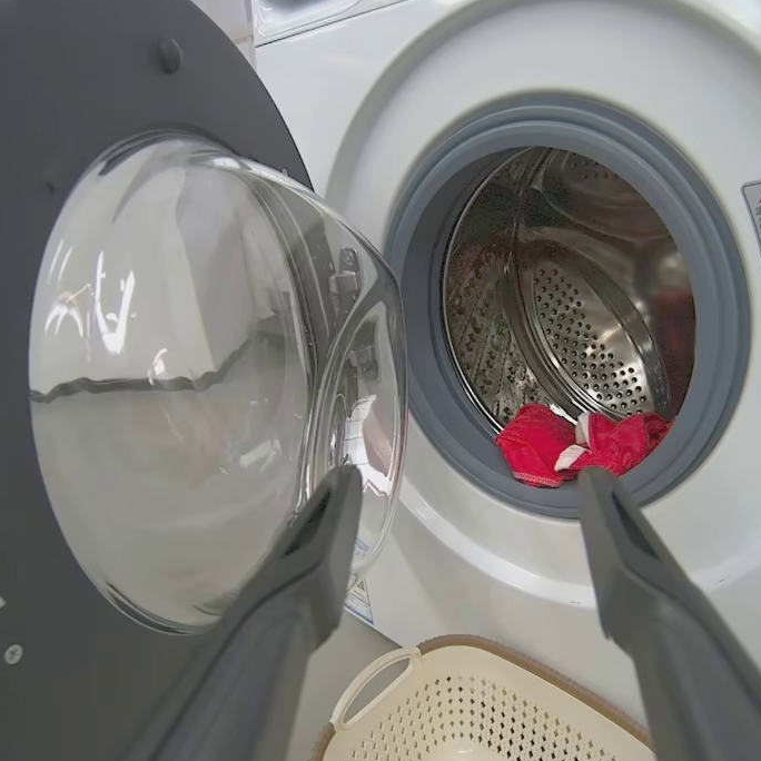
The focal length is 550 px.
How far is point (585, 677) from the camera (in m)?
0.530
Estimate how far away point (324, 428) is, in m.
0.356
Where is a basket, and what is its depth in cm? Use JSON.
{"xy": [480, 723], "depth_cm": 62.3}
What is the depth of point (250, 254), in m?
0.306
